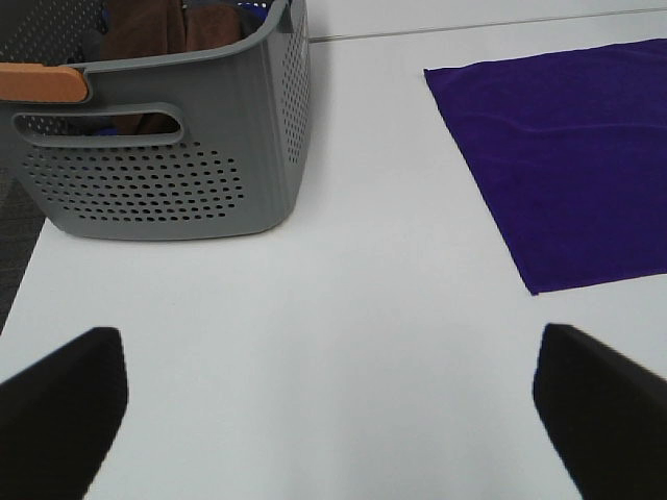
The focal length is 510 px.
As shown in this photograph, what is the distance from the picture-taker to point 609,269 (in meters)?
0.423

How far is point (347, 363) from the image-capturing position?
1.257 ft

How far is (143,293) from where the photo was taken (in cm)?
43.7

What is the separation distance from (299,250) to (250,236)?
4.9 cm

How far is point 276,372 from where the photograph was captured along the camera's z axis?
38.2 centimetres

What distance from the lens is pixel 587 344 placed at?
10.5 centimetres

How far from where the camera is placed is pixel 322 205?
489 mm

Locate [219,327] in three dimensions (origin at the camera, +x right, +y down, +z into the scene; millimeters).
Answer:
(-89, 80, 410)

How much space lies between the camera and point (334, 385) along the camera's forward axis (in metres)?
0.372

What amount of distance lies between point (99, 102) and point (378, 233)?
246mm

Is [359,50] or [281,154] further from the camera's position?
[359,50]

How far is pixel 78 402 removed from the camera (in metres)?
0.099

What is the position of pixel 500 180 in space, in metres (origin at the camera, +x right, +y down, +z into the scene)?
(0.162, -0.045, 0.494)

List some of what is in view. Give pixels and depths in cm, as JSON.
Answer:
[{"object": "basket", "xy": [177, 167], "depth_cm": 39.5}]

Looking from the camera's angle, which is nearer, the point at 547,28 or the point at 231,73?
the point at 231,73

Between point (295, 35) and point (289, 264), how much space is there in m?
0.194

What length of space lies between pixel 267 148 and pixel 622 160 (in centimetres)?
34.6
